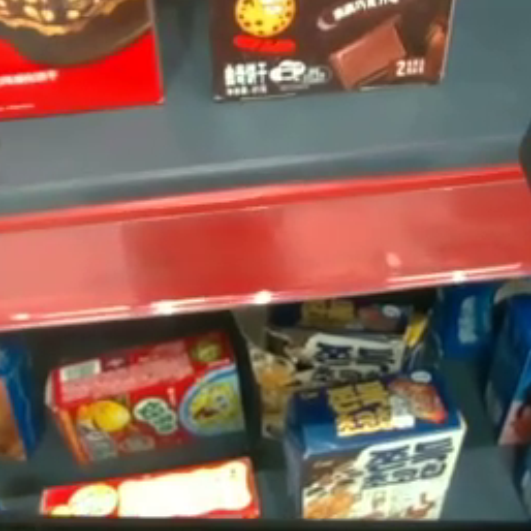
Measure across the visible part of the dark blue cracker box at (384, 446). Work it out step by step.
Actual size: about 11.5 cm
Edges: (286, 446), (459, 446)
Size in the image = 459 - 286 = 173 px
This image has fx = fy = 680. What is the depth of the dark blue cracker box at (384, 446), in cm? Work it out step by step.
Depth = focal length * actual size / size in the image = 680 * 11.5 / 173 = 45.2 cm
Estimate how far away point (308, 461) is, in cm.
43.9
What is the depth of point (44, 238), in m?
0.236
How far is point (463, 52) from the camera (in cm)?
28.5
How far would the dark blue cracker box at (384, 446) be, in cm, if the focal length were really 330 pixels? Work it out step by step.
Depth = focal length * actual size / size in the image = 330 * 11.5 / 173 = 21.9 cm
